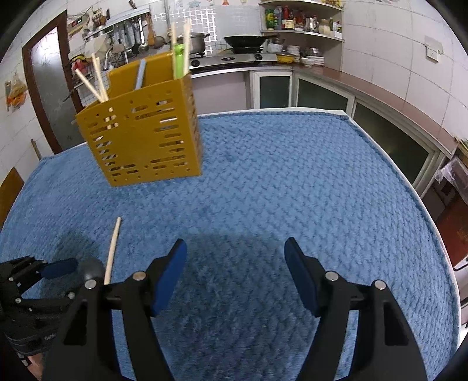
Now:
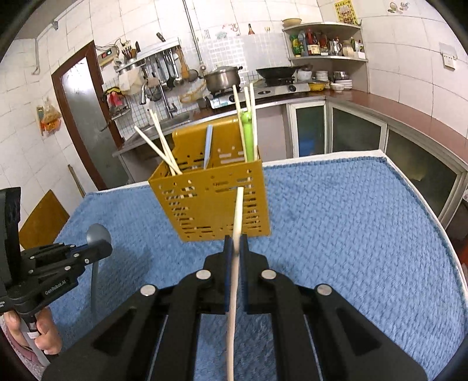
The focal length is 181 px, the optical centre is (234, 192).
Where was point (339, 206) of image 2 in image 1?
[286, 150]
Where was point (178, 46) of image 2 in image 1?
[148, 13]
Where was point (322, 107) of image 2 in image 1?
[288, 78]
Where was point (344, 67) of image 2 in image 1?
[318, 44]
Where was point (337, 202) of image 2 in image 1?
[284, 146]
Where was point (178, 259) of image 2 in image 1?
[103, 205]
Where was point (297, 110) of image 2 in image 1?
[261, 78]
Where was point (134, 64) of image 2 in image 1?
[101, 30]
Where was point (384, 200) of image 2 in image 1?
[343, 151]
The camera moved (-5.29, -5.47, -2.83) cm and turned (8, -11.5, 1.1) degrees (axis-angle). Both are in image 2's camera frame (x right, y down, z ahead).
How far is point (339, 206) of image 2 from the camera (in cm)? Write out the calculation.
In image 1: (286, 150)
Lens distortion: too large to triangulate
Depth ≈ 28.2 cm
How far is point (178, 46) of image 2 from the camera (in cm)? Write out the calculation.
In image 1: (148, 13)
Lens distortion: too large to triangulate
Depth ≈ 107.0 cm
